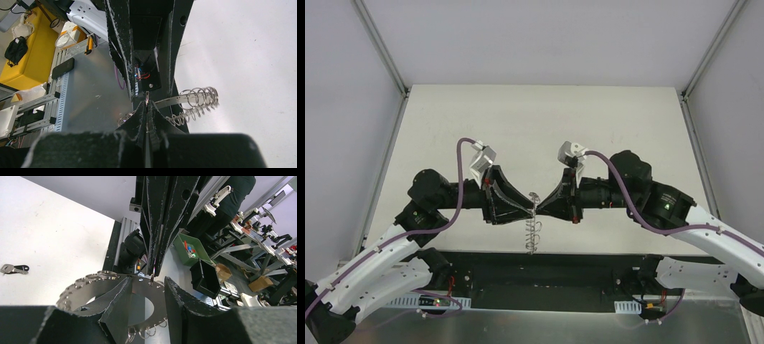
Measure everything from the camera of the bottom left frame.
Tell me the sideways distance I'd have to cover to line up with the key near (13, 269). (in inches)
13.1 in left

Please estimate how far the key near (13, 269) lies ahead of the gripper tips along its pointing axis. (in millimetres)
134 mm

